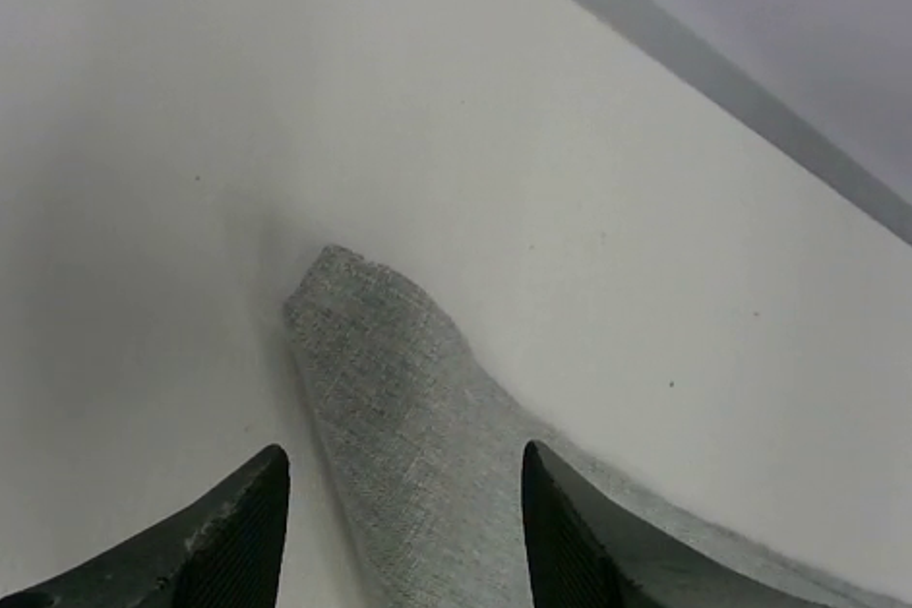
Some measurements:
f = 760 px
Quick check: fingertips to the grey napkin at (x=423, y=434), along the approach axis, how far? 2.5 centimetres
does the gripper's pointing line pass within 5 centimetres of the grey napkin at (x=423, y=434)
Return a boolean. True
